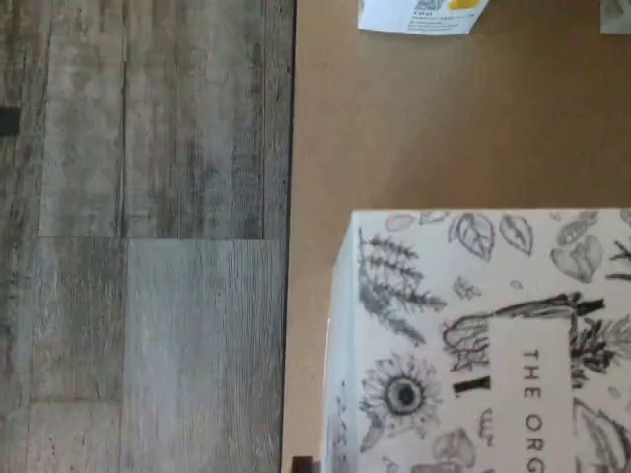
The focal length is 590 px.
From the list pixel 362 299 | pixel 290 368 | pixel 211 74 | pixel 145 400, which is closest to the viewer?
pixel 362 299

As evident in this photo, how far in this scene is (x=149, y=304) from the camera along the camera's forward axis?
1.186 feet

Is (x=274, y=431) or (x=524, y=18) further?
(x=274, y=431)

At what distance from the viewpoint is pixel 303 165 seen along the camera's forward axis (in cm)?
30.1

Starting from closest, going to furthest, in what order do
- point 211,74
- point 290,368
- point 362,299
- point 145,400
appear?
point 362,299, point 290,368, point 145,400, point 211,74

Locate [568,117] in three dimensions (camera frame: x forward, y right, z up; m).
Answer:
(0.306, 0.125, 0.066)

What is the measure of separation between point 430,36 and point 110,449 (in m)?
0.293

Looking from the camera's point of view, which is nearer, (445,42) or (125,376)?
(445,42)

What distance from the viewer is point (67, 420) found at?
1.156ft

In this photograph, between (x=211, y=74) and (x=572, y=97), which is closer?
(x=572, y=97)

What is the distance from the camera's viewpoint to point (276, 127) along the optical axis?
0.376 metres

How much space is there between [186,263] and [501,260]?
0.279m

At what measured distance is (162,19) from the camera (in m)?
0.381

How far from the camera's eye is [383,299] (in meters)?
0.112

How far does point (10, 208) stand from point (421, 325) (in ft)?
1.085

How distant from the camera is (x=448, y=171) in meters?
0.302

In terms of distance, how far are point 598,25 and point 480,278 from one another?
26.0 centimetres

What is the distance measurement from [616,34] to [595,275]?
252 mm

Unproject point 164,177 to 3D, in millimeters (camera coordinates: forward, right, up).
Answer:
(370, -99, 43)

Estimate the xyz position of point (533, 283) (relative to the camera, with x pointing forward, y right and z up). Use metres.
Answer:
(0.111, 0.039, -0.007)

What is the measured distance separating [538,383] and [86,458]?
317mm

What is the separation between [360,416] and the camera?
111 millimetres

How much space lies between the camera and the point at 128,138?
14.63 inches
